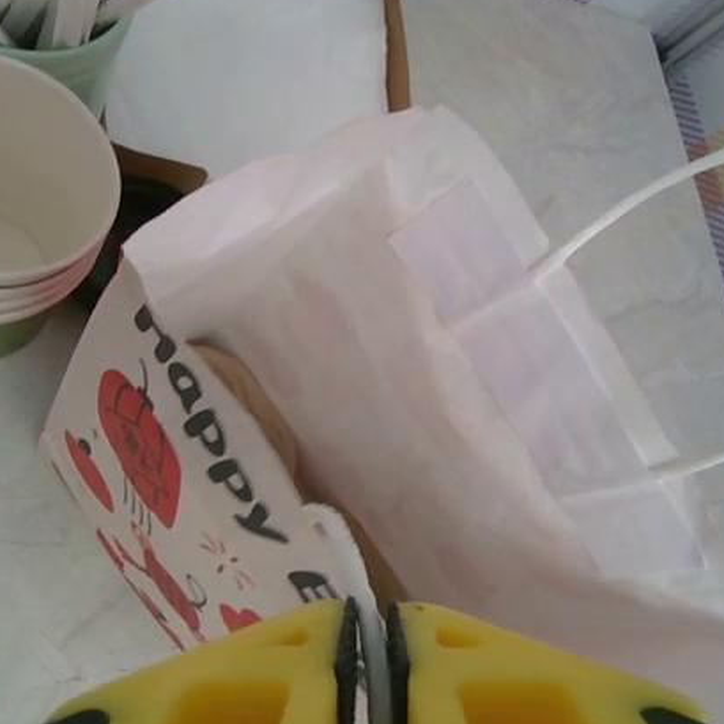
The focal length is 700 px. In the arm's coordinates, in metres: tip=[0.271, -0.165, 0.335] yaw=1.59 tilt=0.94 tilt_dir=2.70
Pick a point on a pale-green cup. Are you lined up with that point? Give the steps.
Pale-green cup: at (78, 62)
Spot straight below the gripper: (46, 631)
Offset right in the picture ≈ -0.039 m, after correcting for the viewing angle (in raw pixels, the point is right of the landing spot)
Offset up in the picture ≈ 0.215 m
Picture right, in the arm's axes = (cos(yaw), sin(yaw)) = (cos(1.59), sin(1.59)) = (-0.019, 1.000)
Picture up, in the arm's axes = (-sin(yaw), cos(yaw)) = (-1.000, -0.019)
Move = offset right × picture right + offset up × picture up = -0.039 × (-0.019, 1.000) + 0.215 × (-1.000, -0.019) = (-0.214, -0.043) m
Goal = tip + move = (0.271, -0.165) + (-0.214, -0.043) = (0.057, -0.208) m
Length of the move = √((-0.214)² + (-0.043)²) = 0.218 m
Lined up (within 0.02 m)? 0.218 ≥ 0.02, so no
